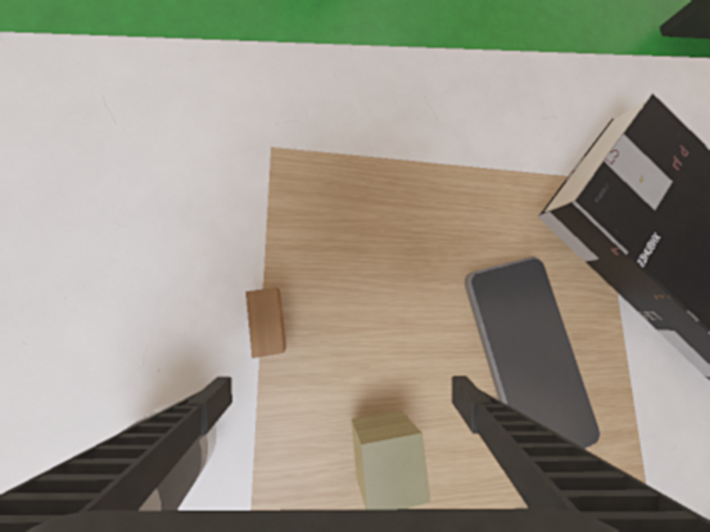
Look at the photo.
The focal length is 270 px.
- the book seen at (645, 222)/the cube seen at (390, 462) farther from lens: the book
- real distance the block seen at (265, 322) to the book seen at (645, 222): 29.1 cm
- more distant of the phone seen at (530, 348) / the block seen at (265, 322): the phone
- deeper of pixel (609, 283) and pixel (15, 105): pixel (609, 283)
